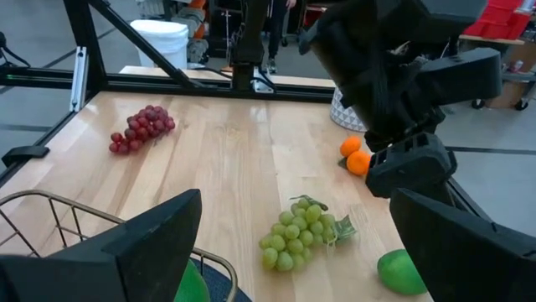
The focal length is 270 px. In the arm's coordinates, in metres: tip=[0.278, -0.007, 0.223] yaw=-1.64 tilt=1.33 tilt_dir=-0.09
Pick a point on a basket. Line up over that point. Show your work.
Basket: at (209, 273)
Going straight down, the gripper lands: below the picture
Offset right in the picture ~ -0.063 m
Offset up in the picture ~ 0.106 m
Picture right, in the arm's axes = (cos(yaw), sin(yaw)) = (cos(-1.64), sin(-1.64)) = (-0.069, -0.998)
Picture up, in the arm's axes = (-sin(yaw), cos(yaw)) = (0.998, -0.069)
Move = offset right * picture right + offset up * picture up = -0.063 * (-0.069, -0.998) + 0.106 * (0.998, -0.069) = (0.110, 0.056) m
New position = tip + move = (0.278, -0.007) + (0.110, 0.056) = (0.388, 0.049) m
Distance to move = sqrt(0.110**2 + 0.056**2) = 0.123 m
Lined up already (within 0.02 m)? 0.123 >= 0.02, so no
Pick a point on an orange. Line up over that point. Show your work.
Orange: at (350, 146)
Going straight down, the gripper lands: below the picture
Offset right in the picture ~ 0.160 m
Offset up in the picture ~ 0.352 m
Picture right, in the arm's axes = (cos(yaw), sin(yaw)) = (cos(-1.64), sin(-1.64)) = (-0.069, -0.998)
Picture up, in the arm's axes = (-sin(yaw), cos(yaw)) = (0.998, -0.069)
Move = offset right * picture right + offset up * picture up = 0.160 * (-0.069, -0.998) + 0.352 * (0.998, -0.069) = (0.340, -0.184) m
New position = tip + move = (0.278, -0.007) + (0.340, -0.184) = (0.618, -0.191) m
Distance to move = sqrt(0.340**2 + (-0.184)**2) = 0.387 m
Lined up already (within 0.02 m)? 0.387 >= 0.02, so no
